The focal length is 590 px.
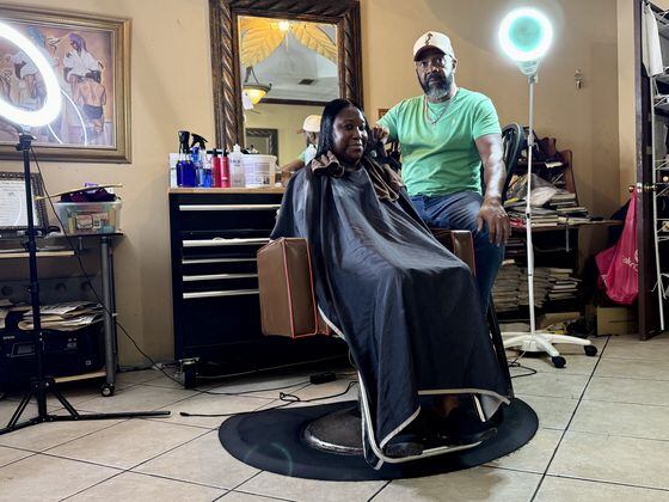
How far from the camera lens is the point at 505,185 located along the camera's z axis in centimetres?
234

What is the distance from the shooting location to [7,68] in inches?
120

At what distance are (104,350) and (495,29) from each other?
321 cm

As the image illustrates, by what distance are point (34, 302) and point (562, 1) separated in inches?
155

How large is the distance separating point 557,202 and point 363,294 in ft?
8.27

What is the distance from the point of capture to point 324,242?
6.39 feet

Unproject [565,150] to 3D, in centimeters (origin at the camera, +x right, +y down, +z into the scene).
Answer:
(165, -72, 421)

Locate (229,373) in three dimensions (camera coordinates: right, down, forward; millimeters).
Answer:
(-535, 627, 3026)

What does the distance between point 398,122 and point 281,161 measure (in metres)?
1.08

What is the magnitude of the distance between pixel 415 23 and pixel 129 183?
2055mm

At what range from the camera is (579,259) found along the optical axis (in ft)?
14.0

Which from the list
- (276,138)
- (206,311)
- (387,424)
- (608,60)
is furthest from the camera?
(608,60)

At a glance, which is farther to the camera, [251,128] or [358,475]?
[251,128]

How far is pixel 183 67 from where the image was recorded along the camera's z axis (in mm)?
3353

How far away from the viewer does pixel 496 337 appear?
7.41 ft

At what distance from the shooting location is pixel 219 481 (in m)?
1.70

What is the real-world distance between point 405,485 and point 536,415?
79 centimetres

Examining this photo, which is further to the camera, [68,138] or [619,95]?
[619,95]

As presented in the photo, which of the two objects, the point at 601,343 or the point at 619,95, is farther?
the point at 619,95

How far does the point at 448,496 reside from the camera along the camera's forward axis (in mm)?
1545

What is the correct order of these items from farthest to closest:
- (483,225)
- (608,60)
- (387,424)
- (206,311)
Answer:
(608,60), (206,311), (483,225), (387,424)

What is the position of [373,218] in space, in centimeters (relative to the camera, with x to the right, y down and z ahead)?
(13, -11, 203)

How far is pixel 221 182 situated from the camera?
306cm
